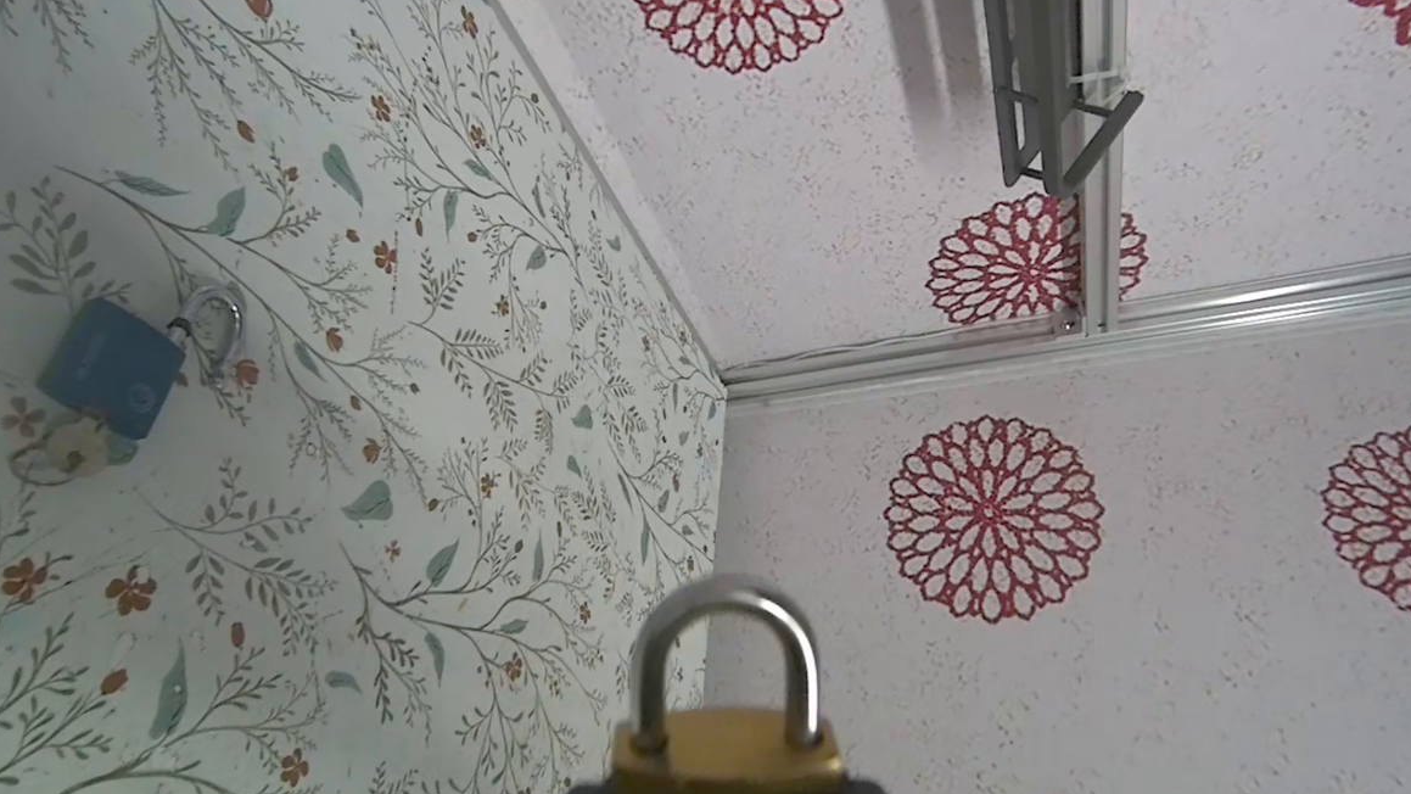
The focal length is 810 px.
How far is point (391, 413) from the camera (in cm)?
43.8
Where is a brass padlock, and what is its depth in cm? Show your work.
Position in the image: (723, 776)
Opposite edges: (614, 769), (840, 784)
Span in pixels = √((840 - 614)² + (784 - 769)²) = 226 px
Real span ≈ 2.4 cm
Distance = focal length · real span / span in pixels = 810 · 2.4 / 226 = 8.6 cm
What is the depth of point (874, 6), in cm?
62.3
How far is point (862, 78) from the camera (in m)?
0.673
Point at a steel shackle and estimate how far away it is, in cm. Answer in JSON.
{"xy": [780, 608], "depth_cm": 8.8}
